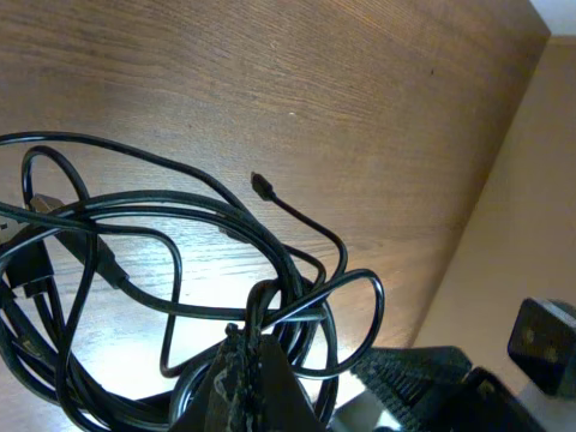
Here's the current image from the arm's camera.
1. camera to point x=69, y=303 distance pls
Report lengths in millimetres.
Roughly 286 mm.
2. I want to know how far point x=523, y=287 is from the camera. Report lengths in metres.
Roughly 0.830 m.
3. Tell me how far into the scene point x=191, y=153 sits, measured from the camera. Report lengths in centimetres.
Roughly 31.4 cm.
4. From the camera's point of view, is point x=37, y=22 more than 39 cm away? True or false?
False.
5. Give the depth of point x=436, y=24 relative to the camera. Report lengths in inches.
Roughly 19.5 in.
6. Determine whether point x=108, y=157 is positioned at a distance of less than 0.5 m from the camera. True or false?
True.
